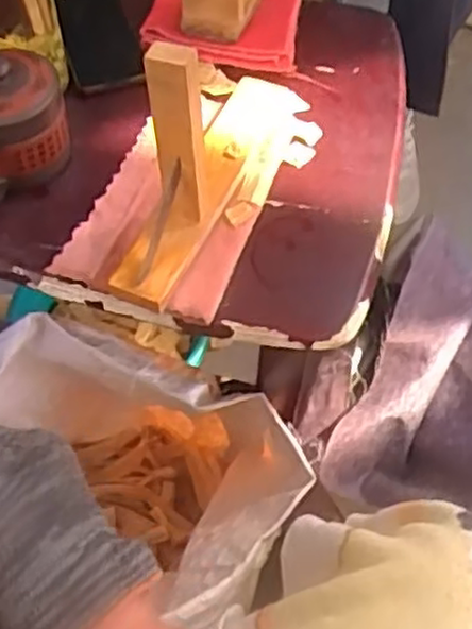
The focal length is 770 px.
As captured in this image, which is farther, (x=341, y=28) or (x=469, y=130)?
(x=469, y=130)

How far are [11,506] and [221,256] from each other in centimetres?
37.4

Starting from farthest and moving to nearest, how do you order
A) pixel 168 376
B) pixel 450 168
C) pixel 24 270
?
pixel 450 168
pixel 168 376
pixel 24 270

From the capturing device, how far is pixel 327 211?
2.140 feet

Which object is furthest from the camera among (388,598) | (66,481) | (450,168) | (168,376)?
(450,168)

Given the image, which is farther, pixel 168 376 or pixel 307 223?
pixel 168 376

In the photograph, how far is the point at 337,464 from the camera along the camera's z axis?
0.799 m

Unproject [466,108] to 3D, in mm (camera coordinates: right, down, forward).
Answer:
(384, -345, 1298)

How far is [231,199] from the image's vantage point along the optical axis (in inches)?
25.17

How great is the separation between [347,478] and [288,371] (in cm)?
14.2

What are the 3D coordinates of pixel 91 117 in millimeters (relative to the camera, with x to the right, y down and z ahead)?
(-135, -185, 710)

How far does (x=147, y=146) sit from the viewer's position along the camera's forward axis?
0.690 m

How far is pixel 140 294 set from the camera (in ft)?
1.899

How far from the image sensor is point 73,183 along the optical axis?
2.163 ft

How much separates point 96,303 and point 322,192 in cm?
21.6

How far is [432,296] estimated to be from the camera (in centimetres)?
89.4

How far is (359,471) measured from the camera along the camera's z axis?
80.8 cm

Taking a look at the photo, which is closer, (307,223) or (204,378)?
(307,223)

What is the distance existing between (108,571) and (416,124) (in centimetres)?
104.6

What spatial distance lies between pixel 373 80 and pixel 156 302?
329 mm

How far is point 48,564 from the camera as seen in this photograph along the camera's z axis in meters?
0.271

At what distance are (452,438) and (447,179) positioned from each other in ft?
1.901

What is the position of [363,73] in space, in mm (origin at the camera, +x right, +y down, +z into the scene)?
(122, -233, 743)
